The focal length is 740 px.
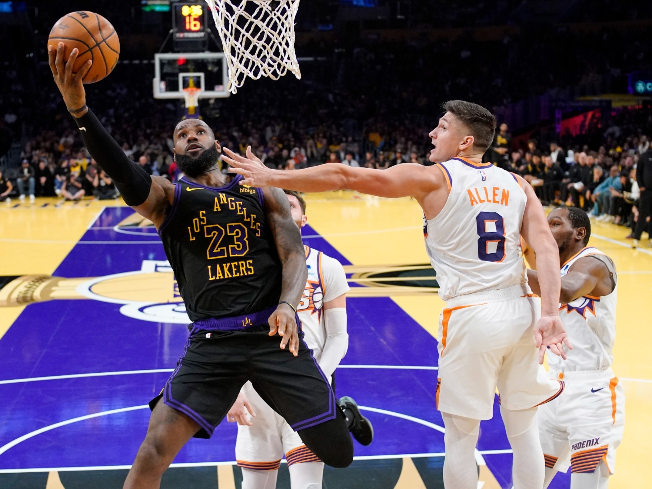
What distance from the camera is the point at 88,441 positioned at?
17.4 feet

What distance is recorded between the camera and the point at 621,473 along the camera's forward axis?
15.6 feet

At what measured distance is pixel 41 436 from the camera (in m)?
5.42

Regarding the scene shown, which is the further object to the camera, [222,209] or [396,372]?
[396,372]

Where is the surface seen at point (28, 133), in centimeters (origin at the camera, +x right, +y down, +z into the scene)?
(-1219, -454, 3039)

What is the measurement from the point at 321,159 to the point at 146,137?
25.3ft

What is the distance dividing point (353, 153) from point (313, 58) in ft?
25.5

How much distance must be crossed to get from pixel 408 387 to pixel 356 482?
5.94ft

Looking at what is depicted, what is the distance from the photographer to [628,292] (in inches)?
393

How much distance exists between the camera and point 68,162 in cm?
2343

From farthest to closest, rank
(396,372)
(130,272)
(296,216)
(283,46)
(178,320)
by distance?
(130,272) → (178,320) → (396,372) → (283,46) → (296,216)

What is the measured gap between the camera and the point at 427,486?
4.59 m

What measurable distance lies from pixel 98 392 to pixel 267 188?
10.9 feet

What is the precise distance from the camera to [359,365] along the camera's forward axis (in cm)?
700

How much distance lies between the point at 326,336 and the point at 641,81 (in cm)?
2961

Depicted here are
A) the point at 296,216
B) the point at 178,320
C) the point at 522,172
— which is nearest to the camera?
the point at 296,216

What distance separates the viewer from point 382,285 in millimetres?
10451

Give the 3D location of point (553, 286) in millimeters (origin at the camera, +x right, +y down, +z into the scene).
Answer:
(1119, 207, 3618)

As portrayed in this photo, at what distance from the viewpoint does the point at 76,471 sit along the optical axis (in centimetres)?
483

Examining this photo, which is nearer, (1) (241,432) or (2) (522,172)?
(1) (241,432)

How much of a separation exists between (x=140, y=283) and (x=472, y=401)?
7.91 meters

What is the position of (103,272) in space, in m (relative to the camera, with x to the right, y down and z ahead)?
(-3.48, 0.44, 11.63)

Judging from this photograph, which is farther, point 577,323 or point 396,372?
point 396,372
